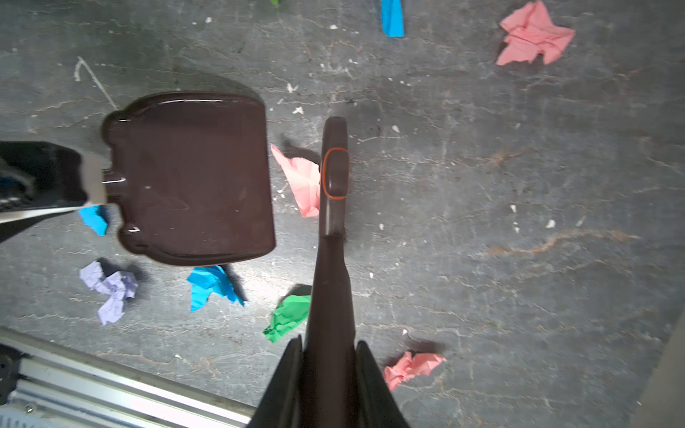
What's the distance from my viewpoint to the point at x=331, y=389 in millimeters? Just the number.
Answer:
69
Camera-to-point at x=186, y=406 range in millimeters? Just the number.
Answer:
314
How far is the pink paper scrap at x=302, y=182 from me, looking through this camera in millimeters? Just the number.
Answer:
272
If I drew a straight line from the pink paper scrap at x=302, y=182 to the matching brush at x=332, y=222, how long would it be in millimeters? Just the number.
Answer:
131
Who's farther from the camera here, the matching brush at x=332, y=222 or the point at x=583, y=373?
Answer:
point at x=583, y=373
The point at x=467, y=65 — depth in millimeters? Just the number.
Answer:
260
